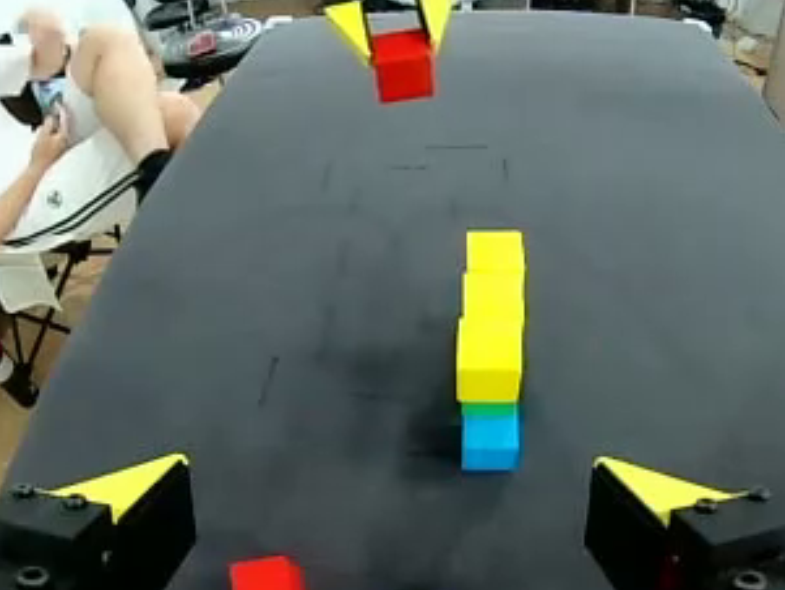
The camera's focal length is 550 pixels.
Input: If the red cube at (267, 586) were spun around to face directly away from the yellow cube at (486, 343), which side of the picture would it be facing, left or right?
Options: left | right
Output: left
Input: To swap the places of the red cube at (267, 586) and the yellow cube at (486, 343), which way in the image must the red cube at (267, 586) move, right or left?
Options: left | right
Output: right
